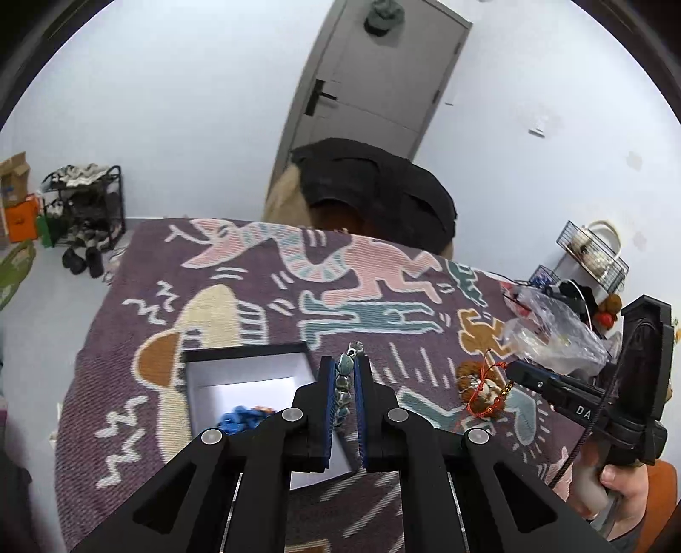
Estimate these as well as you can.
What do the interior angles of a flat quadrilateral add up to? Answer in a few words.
360 degrees
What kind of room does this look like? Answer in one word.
Bedroom
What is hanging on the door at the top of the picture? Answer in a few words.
A dark cap
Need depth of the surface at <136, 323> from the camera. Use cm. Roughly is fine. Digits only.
22
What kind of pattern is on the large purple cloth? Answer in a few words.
Animal figures and short lines
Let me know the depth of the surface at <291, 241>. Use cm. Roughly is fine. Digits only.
40
